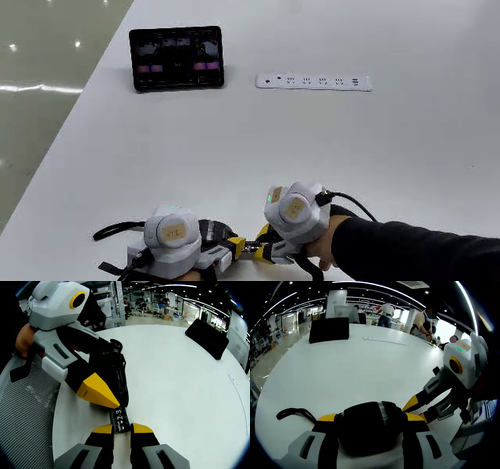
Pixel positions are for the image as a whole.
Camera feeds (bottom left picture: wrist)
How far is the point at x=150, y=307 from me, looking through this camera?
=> 3353 millimetres
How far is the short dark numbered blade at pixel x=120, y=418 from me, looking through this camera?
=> 107 millimetres
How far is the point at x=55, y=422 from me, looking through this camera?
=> 121 millimetres
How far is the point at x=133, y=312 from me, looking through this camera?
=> 3474 millimetres
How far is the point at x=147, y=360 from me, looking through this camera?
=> 206 millimetres
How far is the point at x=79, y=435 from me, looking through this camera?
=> 108 millimetres
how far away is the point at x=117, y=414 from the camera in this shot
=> 111 millimetres
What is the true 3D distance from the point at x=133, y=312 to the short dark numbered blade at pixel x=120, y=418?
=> 4543 millimetres
